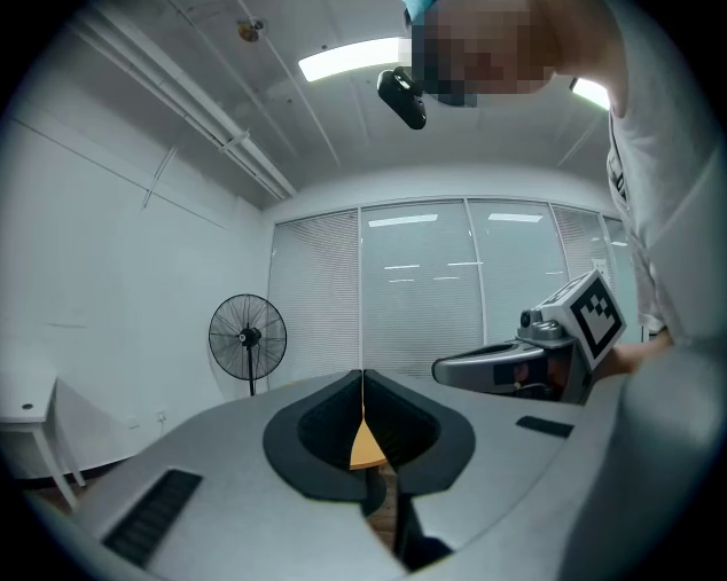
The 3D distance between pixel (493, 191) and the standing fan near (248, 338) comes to 2.95 m.
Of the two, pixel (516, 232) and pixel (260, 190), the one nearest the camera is pixel (516, 232).
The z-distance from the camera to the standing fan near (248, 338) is 1.44 m.
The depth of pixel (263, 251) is 1.99 m.
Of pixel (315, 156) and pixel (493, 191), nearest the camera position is pixel (493, 191).
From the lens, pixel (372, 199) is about 1.76 m away.
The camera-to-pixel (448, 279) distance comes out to 1.52 m.
